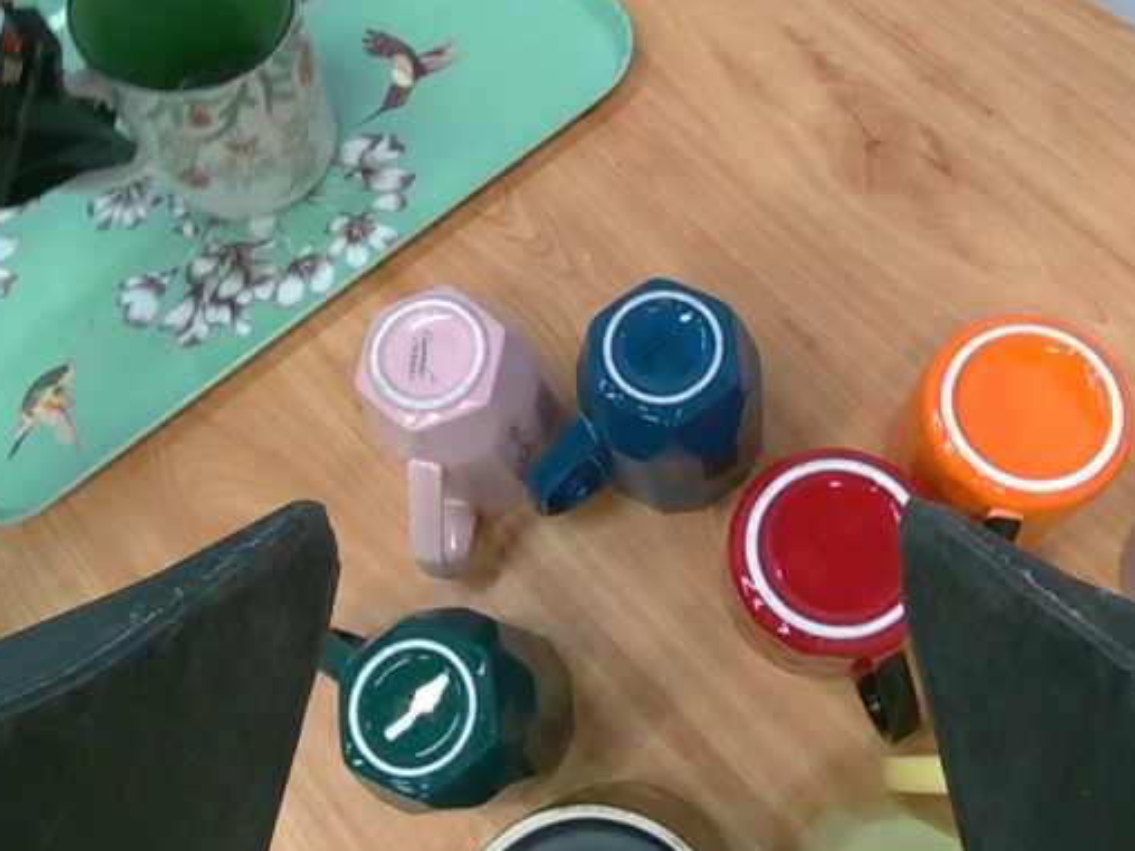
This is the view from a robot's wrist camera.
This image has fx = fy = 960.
Putting the red mug at (x=816, y=514) and the pink mug at (x=450, y=380) in a lunchbox without changing their sideways order in the image, on which side does the pink mug at (x=450, y=380) end up: left or right?

left

If a hook dragged the green tray at (x=81, y=309) horizontally until it reached the nearer side edge of the picture, would it move right or left?

left

Sorting the image centre and the green tray at (x=81, y=309) by x ascending, which comes first, the centre or the object?

the object

Would choosing the pink mug at (x=450, y=380) be an error if the request was for whichever of the pink mug at (x=450, y=380) and the red mug at (x=816, y=514) is further right in the image?

yes

